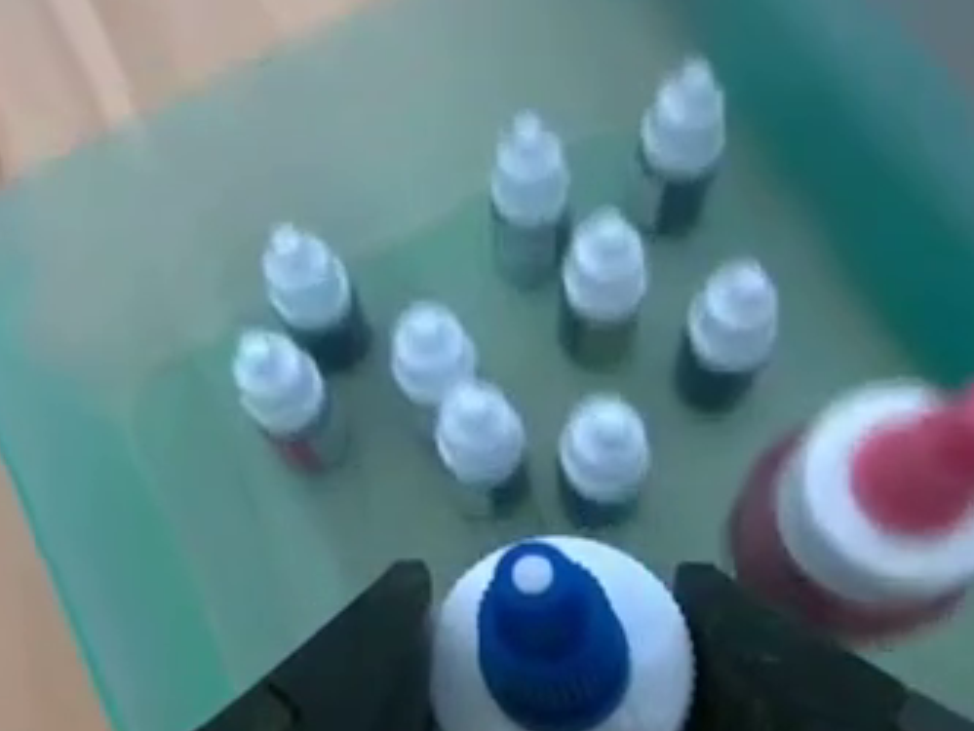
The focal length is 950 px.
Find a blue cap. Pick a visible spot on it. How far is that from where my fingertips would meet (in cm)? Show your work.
Where the fingertips would meet: at (543, 638), depth ~ 10.9 cm
Blue cap: at (551, 633), depth ~ 8.2 cm
Ahead = object depth - fingertip depth = 8.2 - 10.9 = -2.7 cm
Right of the fingertips ~ -0.2 cm
Down from the fingertips ~ -0.5 cm
Distance = sqrt(ahead**2 + right**2 + down**2) = sqrt((-2.7)**2 + (-0.2)**2 + (-0.5)**2) = 2.8 cm
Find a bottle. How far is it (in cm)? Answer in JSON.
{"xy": [876, 510], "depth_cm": 11.8}
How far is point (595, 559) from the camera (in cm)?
9.4
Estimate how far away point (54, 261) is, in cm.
19.5
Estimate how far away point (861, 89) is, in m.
0.192
